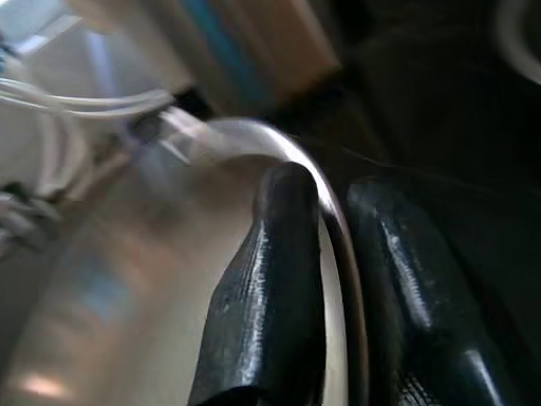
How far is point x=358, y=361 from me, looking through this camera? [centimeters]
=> I'd say 7.0cm.
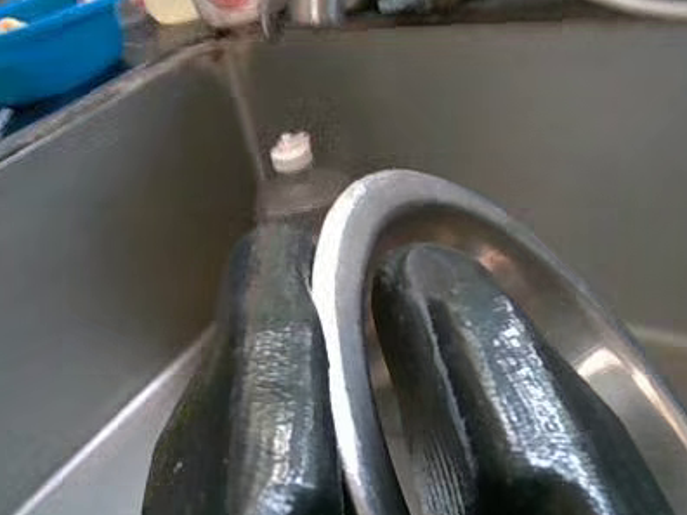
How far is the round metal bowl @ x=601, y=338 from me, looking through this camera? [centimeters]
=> I'd say 18.2cm.
